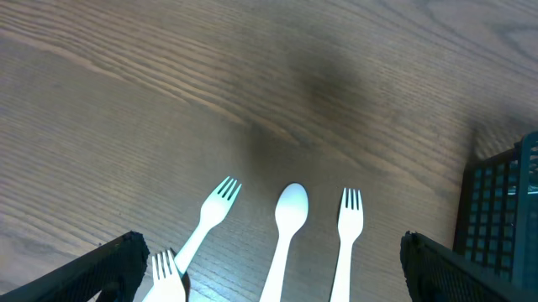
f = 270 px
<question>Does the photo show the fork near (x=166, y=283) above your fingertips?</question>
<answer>No.</answer>
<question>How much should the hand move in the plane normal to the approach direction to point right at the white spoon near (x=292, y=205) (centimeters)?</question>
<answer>Right by 2.2 cm, down by 10.4 cm.</answer>
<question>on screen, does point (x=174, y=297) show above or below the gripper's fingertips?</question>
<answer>Below.</answer>
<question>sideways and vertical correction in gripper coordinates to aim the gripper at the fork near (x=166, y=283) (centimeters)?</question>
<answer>Left by 10.0 cm, down by 15.8 cm.</answer>
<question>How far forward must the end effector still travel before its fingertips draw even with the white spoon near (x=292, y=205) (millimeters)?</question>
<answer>Roughly 160 mm.</answer>
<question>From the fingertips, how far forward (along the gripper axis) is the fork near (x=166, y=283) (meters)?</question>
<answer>Roughly 0.108 m.</answer>
